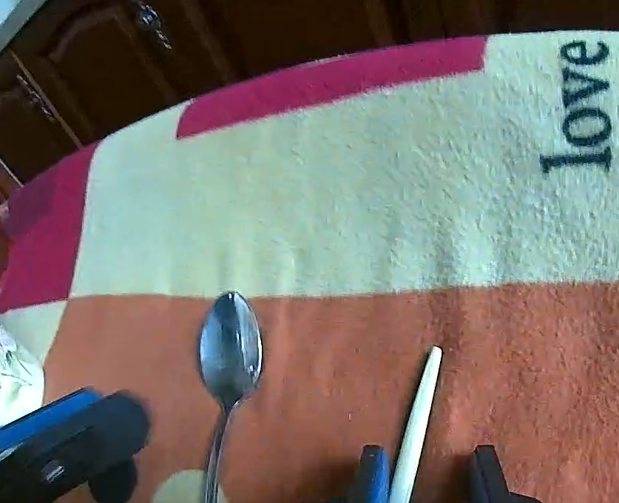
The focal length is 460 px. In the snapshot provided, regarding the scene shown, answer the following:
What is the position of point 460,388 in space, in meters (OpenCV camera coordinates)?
(0.044, 0.040, 0.125)

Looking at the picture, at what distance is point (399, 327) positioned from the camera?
0.149 m

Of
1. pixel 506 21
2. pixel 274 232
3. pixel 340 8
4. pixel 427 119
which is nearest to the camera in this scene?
pixel 427 119

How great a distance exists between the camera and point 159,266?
23.3 centimetres

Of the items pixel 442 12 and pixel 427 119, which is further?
pixel 442 12

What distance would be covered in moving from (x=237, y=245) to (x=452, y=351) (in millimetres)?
111

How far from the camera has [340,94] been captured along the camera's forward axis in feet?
0.617

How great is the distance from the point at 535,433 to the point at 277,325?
4.04 inches

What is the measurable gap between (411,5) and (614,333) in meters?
0.525

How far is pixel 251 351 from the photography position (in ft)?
0.541

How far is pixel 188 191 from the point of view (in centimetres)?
23.0

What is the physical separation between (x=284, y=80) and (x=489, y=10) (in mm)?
407

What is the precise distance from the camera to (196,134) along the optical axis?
0.764 ft

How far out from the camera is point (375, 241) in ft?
0.554

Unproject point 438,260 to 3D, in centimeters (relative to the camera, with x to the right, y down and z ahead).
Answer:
(4.4, 0.3, 15.3)

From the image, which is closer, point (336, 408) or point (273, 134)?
point (336, 408)

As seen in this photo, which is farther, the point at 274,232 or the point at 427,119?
the point at 274,232

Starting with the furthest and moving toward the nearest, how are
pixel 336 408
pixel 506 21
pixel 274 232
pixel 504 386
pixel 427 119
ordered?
1. pixel 506 21
2. pixel 274 232
3. pixel 427 119
4. pixel 336 408
5. pixel 504 386

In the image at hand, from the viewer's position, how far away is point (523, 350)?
0.122 m

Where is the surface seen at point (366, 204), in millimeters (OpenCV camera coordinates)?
(21, -18, 174)

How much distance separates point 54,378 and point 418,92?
246mm

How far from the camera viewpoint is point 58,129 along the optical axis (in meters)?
0.905
